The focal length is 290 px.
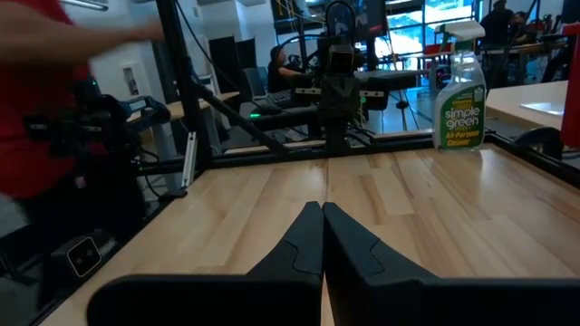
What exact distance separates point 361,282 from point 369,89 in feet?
1.852

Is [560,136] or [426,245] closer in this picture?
[426,245]

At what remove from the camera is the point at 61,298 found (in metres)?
0.374

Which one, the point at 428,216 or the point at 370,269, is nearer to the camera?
the point at 370,269

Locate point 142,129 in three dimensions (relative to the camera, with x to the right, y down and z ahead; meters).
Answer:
(-0.427, -0.103, 0.837)

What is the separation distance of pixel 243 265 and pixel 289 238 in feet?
1.128

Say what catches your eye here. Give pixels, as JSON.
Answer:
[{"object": "blurred person", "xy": [37, 100]}]

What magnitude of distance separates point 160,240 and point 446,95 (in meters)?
0.641

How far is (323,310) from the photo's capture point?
0.306 meters

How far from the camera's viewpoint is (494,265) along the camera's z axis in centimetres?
32.7

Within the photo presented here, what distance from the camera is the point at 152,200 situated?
2.223 feet

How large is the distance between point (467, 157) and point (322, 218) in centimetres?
66.0

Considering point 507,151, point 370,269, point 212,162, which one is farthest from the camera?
point 212,162

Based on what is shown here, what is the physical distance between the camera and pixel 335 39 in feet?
1.957

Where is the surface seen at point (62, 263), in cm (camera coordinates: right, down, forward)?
(-30.2, 12.9, 38.2)

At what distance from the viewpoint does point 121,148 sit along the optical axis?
0.816 m

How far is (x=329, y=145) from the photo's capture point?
0.756m

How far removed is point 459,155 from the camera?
2.142ft
